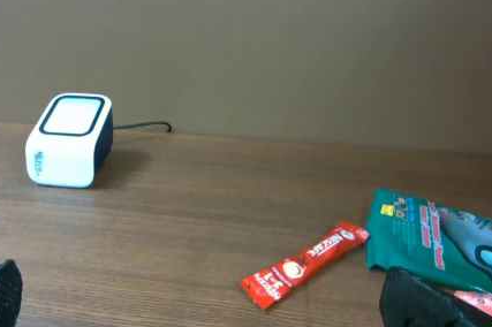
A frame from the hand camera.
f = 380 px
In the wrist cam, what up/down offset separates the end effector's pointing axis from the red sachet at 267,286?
down by 0.179 m
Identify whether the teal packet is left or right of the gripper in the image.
right
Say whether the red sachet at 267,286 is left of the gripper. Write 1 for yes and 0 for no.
0
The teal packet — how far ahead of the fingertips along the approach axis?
roughly 0.215 m
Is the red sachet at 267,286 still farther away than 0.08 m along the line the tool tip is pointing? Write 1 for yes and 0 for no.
1
